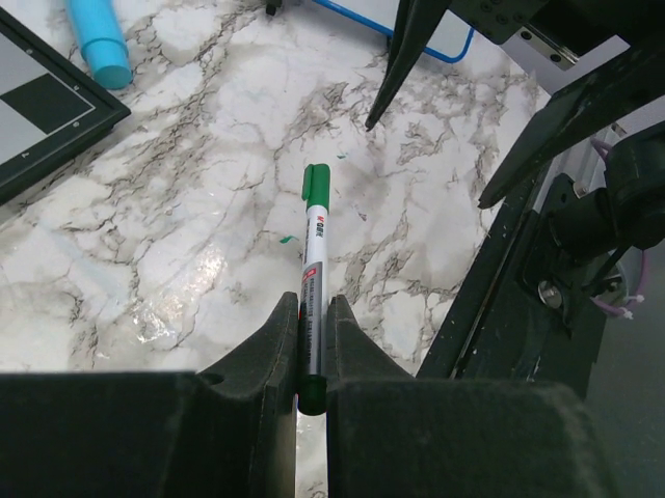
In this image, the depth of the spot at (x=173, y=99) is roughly 31.7 centimeters.
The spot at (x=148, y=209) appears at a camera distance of 27.5 centimeters.
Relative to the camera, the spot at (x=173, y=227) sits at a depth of 27.7 centimeters.
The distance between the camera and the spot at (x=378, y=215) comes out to 35.9 centimeters.
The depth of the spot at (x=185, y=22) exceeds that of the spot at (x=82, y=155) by 8.3 centimeters.
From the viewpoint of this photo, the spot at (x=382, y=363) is 8.6 centimeters away.
